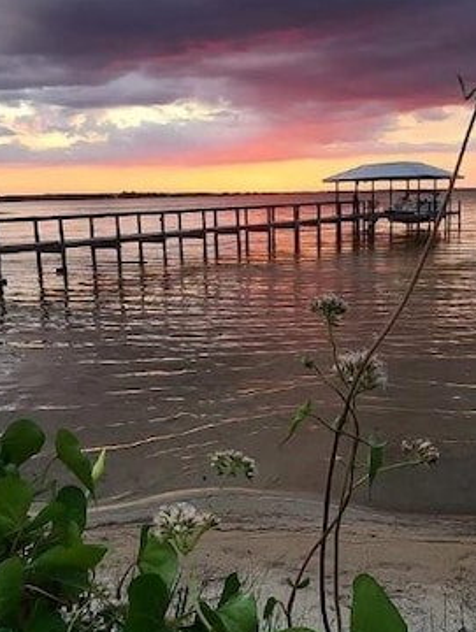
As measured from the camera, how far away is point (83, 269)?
1200 inches

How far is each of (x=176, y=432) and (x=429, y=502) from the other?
3.04 metres

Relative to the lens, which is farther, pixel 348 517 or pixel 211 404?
pixel 211 404

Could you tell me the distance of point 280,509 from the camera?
6.03 m

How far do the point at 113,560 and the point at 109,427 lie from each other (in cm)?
402

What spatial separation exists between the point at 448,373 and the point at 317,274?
14.5 metres

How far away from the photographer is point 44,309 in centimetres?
1870

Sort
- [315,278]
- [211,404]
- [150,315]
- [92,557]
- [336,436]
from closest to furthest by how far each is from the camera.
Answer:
[92,557], [336,436], [211,404], [150,315], [315,278]

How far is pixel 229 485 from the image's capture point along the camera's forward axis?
6.69 metres

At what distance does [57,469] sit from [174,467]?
44.0 inches

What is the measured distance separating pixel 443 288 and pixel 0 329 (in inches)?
444

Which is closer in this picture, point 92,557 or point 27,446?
point 92,557

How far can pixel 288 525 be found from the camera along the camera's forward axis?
5633 millimetres

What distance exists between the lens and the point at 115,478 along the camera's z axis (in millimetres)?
6939

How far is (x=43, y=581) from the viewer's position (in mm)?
857

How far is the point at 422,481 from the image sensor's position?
6.68 m

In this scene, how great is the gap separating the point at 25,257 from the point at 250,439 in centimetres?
3058

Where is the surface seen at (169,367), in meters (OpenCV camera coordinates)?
(-1.02, 0.80, 11.29)

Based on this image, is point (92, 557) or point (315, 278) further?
point (315, 278)

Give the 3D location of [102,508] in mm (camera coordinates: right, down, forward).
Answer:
(-1125, 1618, 6257)

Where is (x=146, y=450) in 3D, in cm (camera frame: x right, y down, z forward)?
(-94, 141, 777)

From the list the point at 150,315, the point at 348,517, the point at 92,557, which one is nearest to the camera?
the point at 92,557

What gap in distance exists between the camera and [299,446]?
7.68 metres
